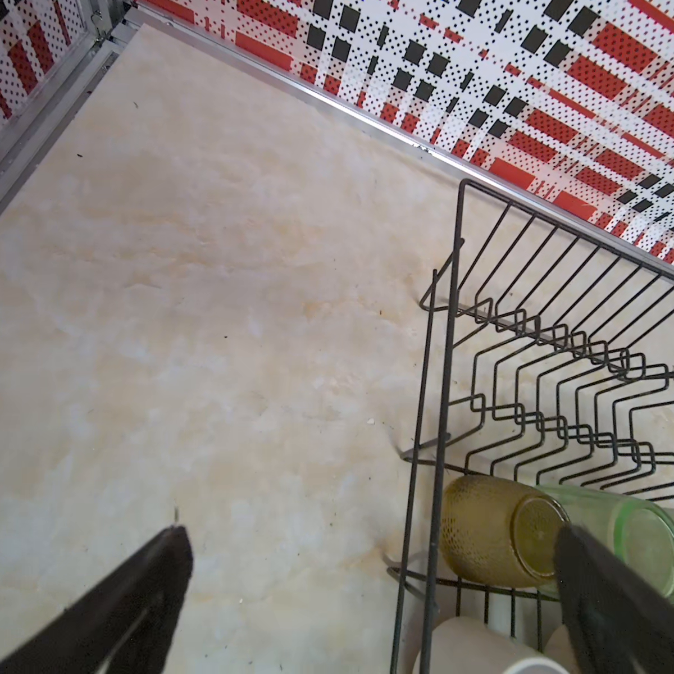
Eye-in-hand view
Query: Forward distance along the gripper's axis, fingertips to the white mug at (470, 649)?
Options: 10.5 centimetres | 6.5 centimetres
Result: 6.5 centimetres
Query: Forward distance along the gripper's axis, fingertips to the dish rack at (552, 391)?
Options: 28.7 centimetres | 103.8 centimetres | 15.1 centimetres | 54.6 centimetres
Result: 28.7 centimetres
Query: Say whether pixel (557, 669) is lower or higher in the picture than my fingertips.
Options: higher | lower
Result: lower
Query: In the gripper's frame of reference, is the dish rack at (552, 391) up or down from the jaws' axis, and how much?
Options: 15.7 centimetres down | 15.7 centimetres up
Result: 15.7 centimetres down
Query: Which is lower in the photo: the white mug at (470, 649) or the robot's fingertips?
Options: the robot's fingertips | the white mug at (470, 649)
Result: the white mug at (470, 649)
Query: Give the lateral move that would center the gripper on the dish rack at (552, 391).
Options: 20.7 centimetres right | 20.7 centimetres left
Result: 20.7 centimetres right
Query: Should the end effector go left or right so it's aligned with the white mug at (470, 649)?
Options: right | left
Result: right
